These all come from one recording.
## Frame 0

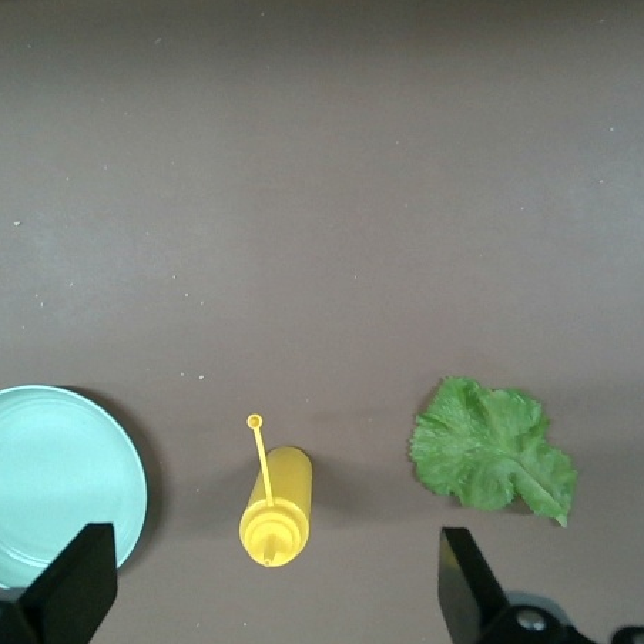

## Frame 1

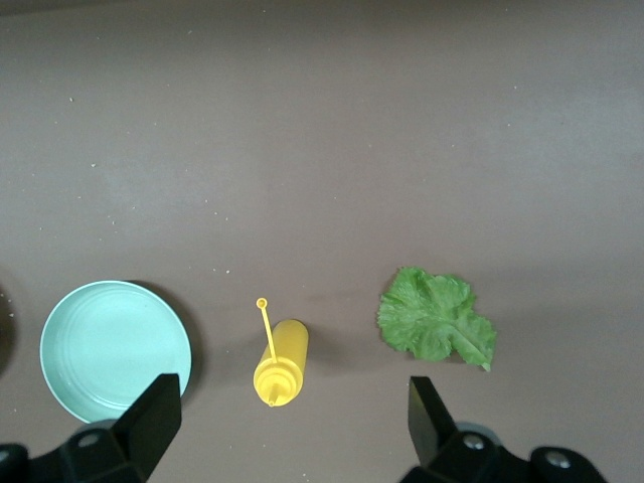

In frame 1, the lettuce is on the right.
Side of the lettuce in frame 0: right.
